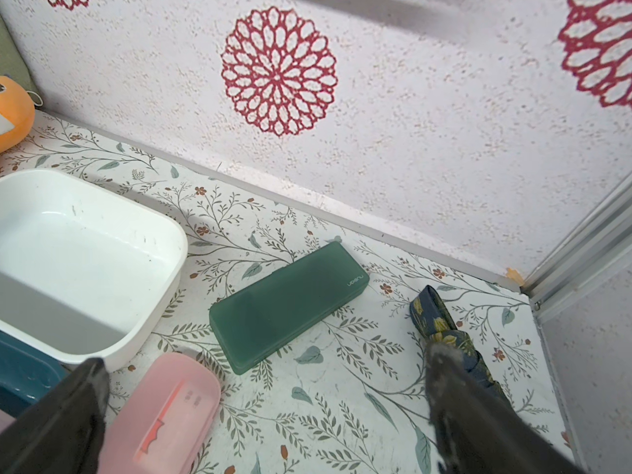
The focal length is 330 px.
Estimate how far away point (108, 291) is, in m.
0.380
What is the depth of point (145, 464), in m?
0.275
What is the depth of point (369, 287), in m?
0.444
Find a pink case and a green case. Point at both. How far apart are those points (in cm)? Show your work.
Pink case: pixel (154, 437), depth ≈ 28.6 cm
Green case: pixel (256, 320), depth ≈ 36.8 cm
Difference across the image ≈ 10.7 cm
Depth difference = 36.8 - 28.6 = 8.2 cm
Distance = √(difference across the image² + depth difference²) = √(10.7² + 8.2²) = 13.5 cm
